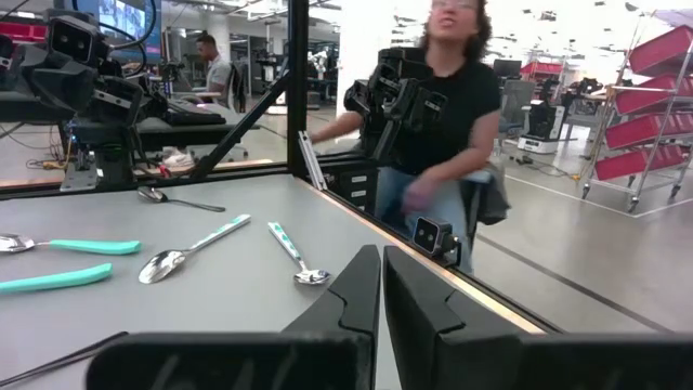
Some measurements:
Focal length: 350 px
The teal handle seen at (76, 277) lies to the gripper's left.
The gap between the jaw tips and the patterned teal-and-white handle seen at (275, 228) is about 44 cm.
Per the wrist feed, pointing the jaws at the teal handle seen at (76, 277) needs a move down.
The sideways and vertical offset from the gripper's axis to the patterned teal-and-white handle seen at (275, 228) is 12 cm to the left and 17 cm down.
